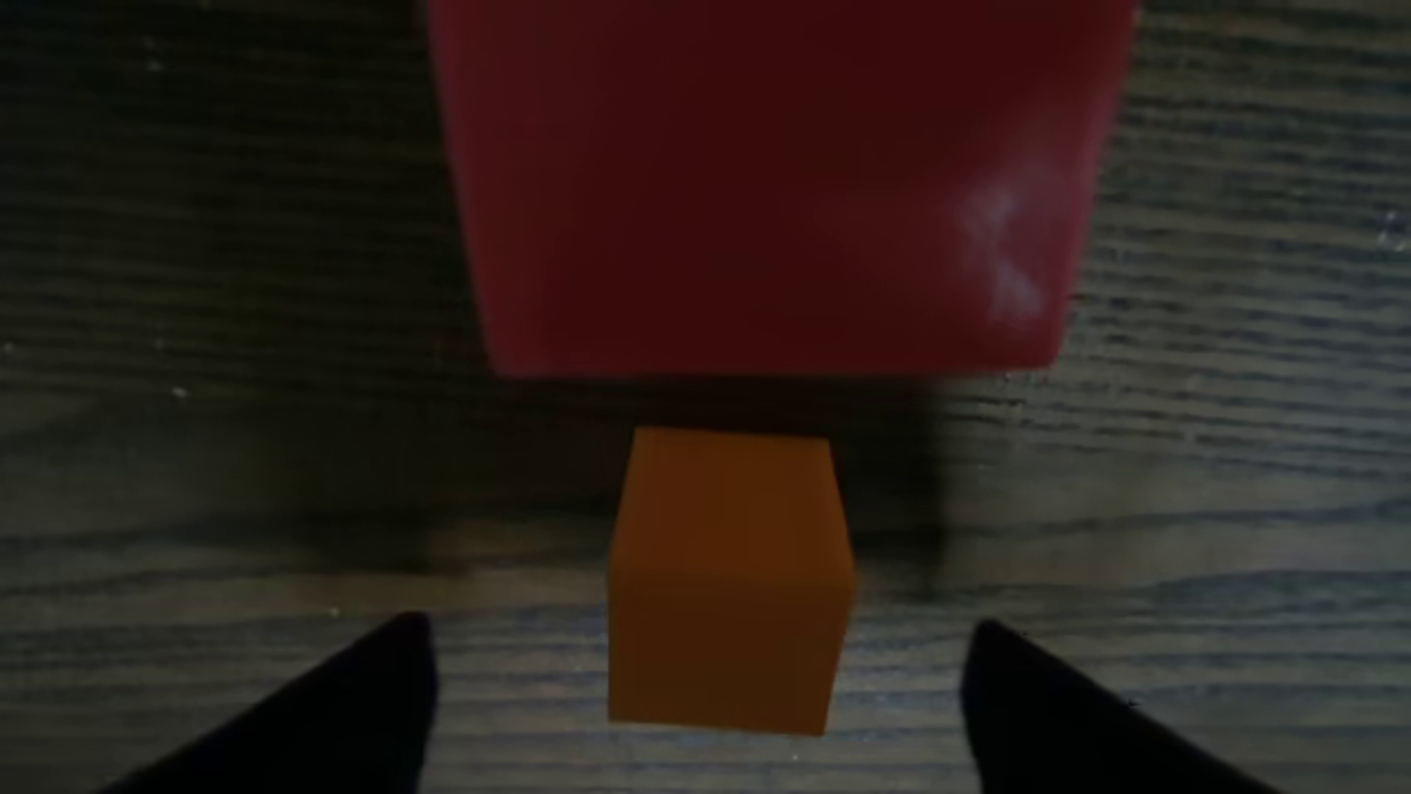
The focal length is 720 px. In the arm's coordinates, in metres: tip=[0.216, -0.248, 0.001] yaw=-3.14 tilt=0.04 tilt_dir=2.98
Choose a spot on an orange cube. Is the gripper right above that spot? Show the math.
Orange cube: at (733, 578)
Going straight down, the gripper lands at: (691, 663)
Error right in the image: about 0.005 m
Error up in the image: about 0.027 m
Image right, in the arm's axes = (cos(yaw), sin(yaw)) = (cos(-3.14), sin(-3.14)) = (-1.000, -0.002)
Image up, in the arm's axes = (-sin(yaw), cos(yaw)) = (0.002, -1.000)
Move = error right * image right + error up * image up = 0.005 * (-1.000, -0.002) + 0.027 * (0.002, -1.000) = (-0.005, -0.027) m
Goal = tip + move = (0.216, -0.248) + (-0.005, -0.027) = (0.211, -0.275) m
Length of the move = sqrt((-0.005)^2 + (-0.027)^2) = 0.027 m
Lined up (within 0.02 m)? 0.027 >= 0.02, so no
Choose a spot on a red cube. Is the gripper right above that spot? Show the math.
Red cube: at (772, 188)
Going straight down, the gripper lands at: (691, 663)
Error right in the image: about 0.008 m
Error up in the image: about 0.064 m
Image right, in the arm's axes = (cos(yaw), sin(yaw)) = (cos(-3.14), sin(-3.14)) = (-1.000, -0.002)
Image up, in the arm's axes = (-sin(yaw), cos(yaw)) = (0.002, -1.000)
Move = error right * image right + error up * image up = 0.008 * (-1.000, -0.002) + 0.064 * (0.002, -1.000) = (-0.008, -0.064) m
Goal = tip + move = (0.216, -0.248) + (-0.008, -0.064) = (0.208, -0.312) m
Length of the move = sqrt((-0.008)^2 + (-0.064)^2) = 0.064 m
Lined up (within 0.02 m)? 0.064 >= 0.02, so no
